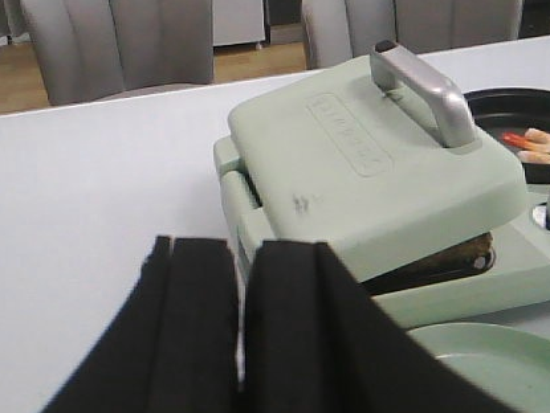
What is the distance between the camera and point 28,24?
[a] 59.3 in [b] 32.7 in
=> a
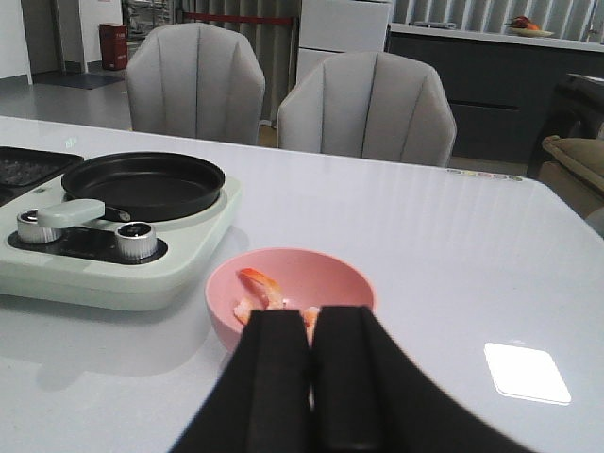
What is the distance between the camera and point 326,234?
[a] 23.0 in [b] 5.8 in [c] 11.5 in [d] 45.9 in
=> a
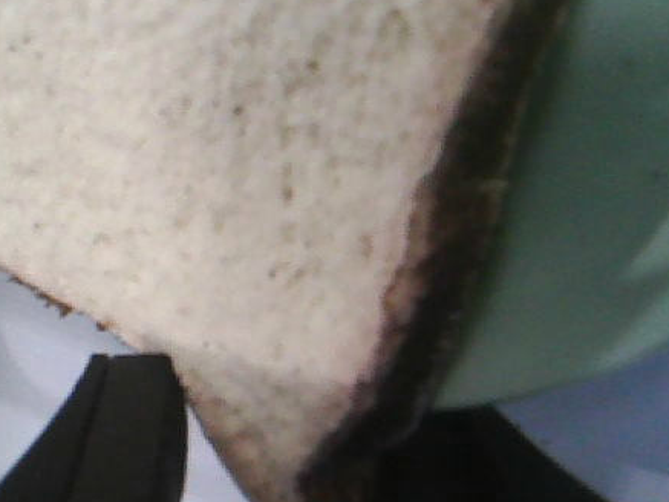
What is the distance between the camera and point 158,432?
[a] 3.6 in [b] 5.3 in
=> a
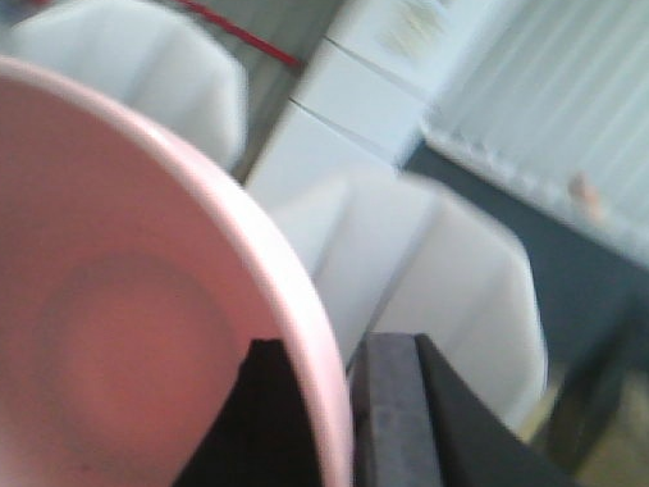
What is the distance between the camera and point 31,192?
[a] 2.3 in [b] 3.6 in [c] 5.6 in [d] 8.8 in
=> c
